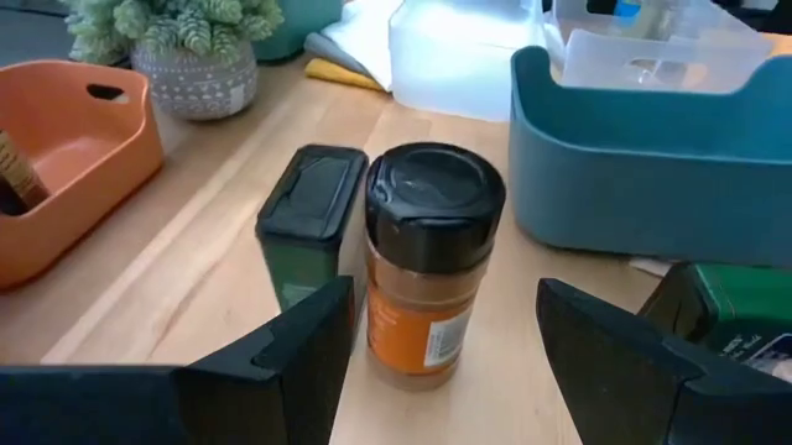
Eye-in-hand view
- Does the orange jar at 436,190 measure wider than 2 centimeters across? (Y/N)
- Y
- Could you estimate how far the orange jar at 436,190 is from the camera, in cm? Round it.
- ~12 centimeters
